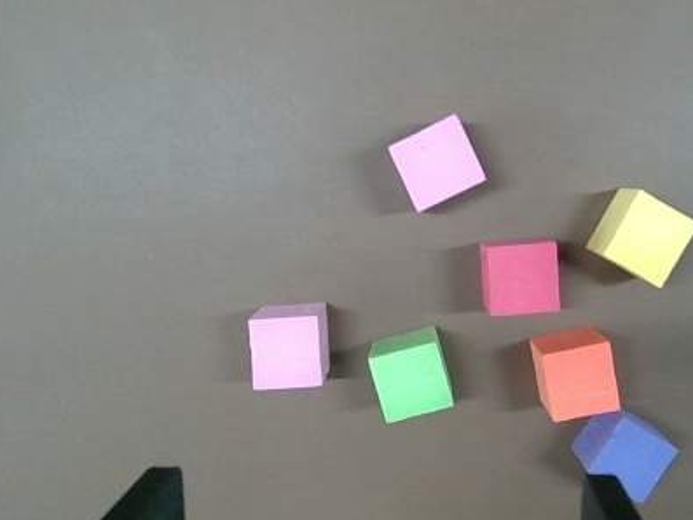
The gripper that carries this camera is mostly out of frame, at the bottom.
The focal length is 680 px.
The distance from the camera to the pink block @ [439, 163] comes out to 56.2cm.
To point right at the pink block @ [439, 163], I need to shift 2.0cm right and 10.2cm up.
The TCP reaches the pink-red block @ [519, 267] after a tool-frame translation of 8.8cm right, 1.4cm up and 41.1cm forward.
